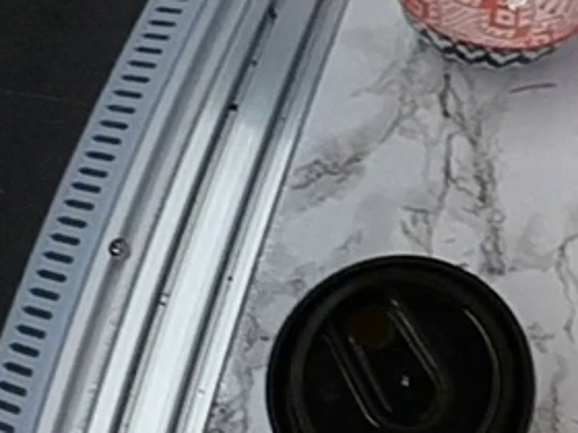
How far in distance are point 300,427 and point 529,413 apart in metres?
0.074

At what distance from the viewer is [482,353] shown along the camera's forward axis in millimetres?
214

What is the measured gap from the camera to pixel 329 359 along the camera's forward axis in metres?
0.218

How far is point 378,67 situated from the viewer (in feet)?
1.342

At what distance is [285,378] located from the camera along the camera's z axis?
0.221m

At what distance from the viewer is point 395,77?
15.94 inches

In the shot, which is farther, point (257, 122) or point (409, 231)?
point (257, 122)

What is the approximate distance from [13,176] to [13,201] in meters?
0.017

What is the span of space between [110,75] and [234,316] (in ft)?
0.579

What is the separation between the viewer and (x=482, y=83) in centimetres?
39.9

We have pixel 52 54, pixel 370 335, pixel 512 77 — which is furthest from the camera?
pixel 52 54

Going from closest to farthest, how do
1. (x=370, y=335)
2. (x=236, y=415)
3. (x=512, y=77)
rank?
1. (x=370, y=335)
2. (x=236, y=415)
3. (x=512, y=77)

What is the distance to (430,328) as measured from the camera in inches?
8.56

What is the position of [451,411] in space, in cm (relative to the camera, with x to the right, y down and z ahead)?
(4.9, 6.0, 20.8)

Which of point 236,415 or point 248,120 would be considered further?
point 248,120

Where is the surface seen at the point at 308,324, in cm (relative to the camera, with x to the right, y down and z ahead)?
(0.6, 3.4, 22.4)

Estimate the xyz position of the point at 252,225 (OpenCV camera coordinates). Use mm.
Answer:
(-19, 5, 377)

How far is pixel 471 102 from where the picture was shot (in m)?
0.394

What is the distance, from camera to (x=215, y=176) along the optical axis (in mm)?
392

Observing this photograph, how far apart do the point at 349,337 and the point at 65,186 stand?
0.789 ft

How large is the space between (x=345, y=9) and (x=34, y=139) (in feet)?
0.675

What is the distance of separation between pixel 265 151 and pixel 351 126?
0.050 meters

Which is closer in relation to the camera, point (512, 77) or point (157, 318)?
point (157, 318)
